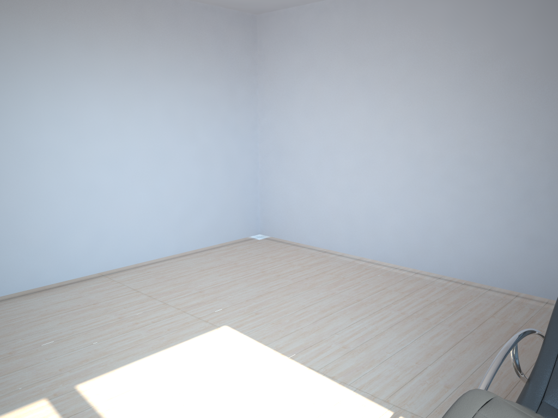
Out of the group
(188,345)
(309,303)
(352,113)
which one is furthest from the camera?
(352,113)

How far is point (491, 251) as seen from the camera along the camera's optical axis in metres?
4.56

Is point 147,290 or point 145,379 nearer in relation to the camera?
point 145,379

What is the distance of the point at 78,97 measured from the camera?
4667 millimetres

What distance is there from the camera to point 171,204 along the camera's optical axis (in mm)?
5597

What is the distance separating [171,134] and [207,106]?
0.62 metres

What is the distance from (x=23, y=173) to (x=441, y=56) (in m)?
4.05

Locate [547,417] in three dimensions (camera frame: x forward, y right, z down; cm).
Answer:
(203, 113, 88)

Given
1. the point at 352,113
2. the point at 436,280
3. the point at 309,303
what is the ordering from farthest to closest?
the point at 352,113
the point at 436,280
the point at 309,303

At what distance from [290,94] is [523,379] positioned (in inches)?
176

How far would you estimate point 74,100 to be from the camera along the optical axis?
15.2ft

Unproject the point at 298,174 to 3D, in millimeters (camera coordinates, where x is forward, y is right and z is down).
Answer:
(6081, 250, -435)

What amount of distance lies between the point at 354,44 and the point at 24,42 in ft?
10.7

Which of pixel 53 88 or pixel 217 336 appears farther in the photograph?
pixel 53 88

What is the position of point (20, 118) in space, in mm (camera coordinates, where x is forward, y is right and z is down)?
(4317, -2305, -811)

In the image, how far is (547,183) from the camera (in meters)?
4.15

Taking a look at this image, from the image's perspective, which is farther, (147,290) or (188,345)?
(147,290)

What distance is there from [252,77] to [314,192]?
5.69 feet

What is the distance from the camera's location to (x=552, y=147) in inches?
161

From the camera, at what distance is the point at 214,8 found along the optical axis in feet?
18.7

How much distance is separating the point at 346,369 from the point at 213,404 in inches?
35.7

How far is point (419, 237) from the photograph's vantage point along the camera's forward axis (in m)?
5.05

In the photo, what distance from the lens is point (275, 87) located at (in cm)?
616
